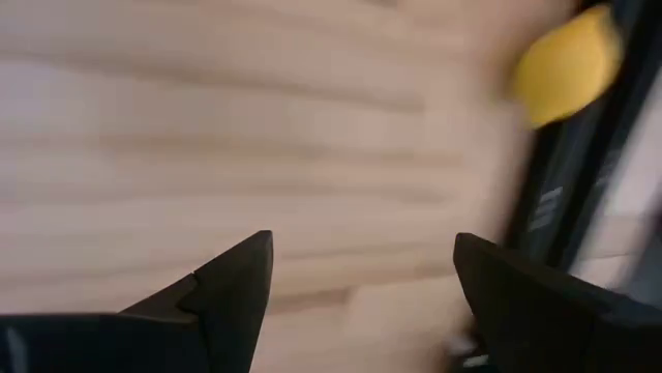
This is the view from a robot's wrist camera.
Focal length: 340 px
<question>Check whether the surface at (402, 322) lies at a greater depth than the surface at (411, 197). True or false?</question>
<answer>True</answer>
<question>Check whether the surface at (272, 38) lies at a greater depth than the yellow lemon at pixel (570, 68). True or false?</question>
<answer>False</answer>
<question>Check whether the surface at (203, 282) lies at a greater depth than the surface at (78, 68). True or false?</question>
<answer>False</answer>
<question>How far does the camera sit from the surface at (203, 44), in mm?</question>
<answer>146 millimetres</answer>
